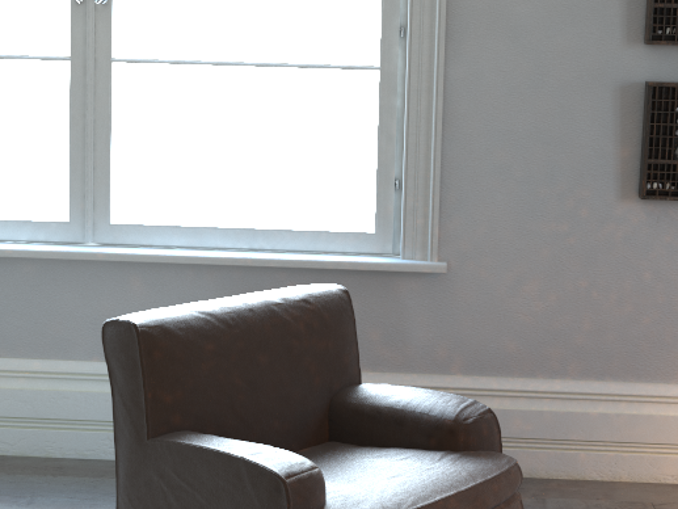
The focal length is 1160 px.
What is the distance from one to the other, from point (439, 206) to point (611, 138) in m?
0.66

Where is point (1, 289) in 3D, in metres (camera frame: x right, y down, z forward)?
(-1.23, 0.12, 4.33)

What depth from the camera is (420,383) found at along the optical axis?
425 cm

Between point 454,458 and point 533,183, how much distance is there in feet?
4.41

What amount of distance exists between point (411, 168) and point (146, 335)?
1407 mm

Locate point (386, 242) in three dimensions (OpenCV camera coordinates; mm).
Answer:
(173, -47, 4238)

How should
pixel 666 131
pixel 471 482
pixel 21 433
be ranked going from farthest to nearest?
pixel 21 433
pixel 666 131
pixel 471 482

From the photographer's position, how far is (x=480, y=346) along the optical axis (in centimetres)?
424

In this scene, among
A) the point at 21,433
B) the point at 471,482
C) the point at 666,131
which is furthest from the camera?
the point at 21,433

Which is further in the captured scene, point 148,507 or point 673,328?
point 673,328

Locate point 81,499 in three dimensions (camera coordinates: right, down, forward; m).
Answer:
(-0.85, 0.81, 3.99)

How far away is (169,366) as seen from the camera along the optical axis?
3.08m

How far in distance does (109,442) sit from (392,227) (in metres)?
1.30

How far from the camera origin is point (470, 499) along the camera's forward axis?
2.91m

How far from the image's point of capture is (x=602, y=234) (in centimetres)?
414

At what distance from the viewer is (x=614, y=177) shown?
4102mm

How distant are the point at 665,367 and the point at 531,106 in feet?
3.48

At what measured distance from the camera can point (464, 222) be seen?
417 cm

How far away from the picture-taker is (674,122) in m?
3.99

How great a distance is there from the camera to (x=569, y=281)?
418 centimetres

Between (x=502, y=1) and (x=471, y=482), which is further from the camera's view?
(x=502, y=1)

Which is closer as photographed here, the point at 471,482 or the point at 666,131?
the point at 471,482

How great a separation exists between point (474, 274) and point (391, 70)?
0.79 m
